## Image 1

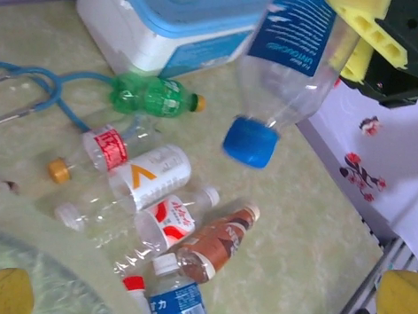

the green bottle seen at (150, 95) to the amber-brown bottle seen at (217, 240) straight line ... 233 millimetres
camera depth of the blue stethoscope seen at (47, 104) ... 490 millimetres
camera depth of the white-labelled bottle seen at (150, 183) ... 451 millimetres
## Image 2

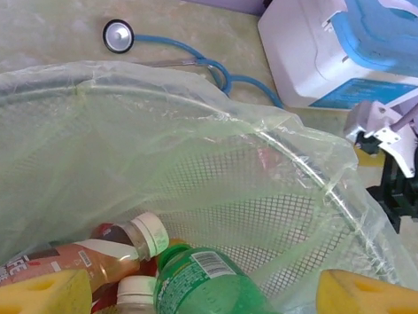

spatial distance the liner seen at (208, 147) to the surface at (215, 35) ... 477 millimetres
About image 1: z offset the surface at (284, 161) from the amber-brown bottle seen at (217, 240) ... 218 millimetres
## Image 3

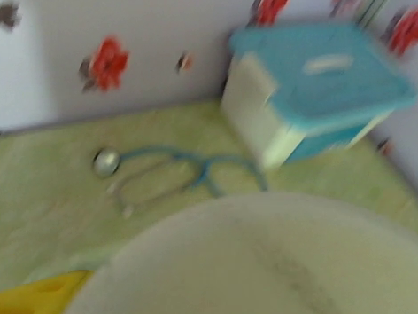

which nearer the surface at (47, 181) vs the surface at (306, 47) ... The surface at (47, 181)
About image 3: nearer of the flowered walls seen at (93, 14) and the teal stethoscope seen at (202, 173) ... The flowered walls
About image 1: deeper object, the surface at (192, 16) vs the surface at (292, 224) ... The surface at (292, 224)
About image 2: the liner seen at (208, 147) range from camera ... 168 millimetres
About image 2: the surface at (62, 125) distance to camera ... 138 millimetres
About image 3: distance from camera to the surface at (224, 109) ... 751 millimetres
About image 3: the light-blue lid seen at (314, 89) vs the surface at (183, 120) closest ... The light-blue lid seen at (314, 89)
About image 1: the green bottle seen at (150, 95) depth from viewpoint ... 520 millimetres
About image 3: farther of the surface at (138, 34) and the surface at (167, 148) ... The surface at (167, 148)
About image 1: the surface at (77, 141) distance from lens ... 496 millimetres
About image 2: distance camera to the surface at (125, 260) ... 237 millimetres
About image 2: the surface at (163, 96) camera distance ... 145 millimetres
